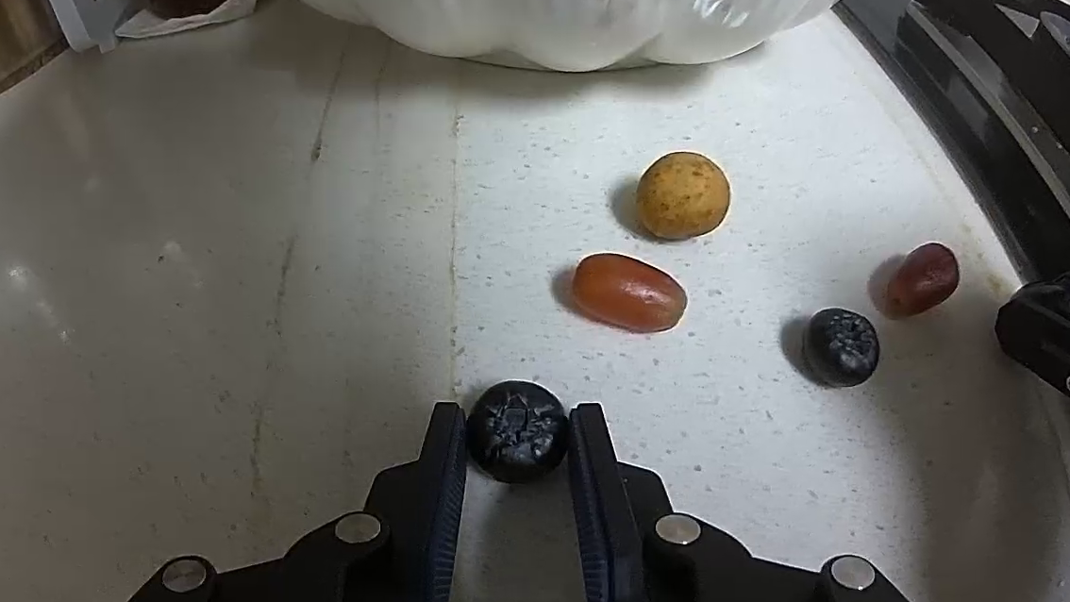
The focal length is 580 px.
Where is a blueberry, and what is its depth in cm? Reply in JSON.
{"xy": [517, 432], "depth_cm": 11.8}
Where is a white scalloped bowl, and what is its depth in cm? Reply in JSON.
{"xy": [599, 8], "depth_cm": 14.6}
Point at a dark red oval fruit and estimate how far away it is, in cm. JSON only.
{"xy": [921, 278], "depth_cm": 14.2}
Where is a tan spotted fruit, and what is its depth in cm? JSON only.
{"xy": [683, 194], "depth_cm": 14.9}
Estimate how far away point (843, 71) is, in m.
0.23
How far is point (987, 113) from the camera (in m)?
0.21
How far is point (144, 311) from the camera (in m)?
0.15
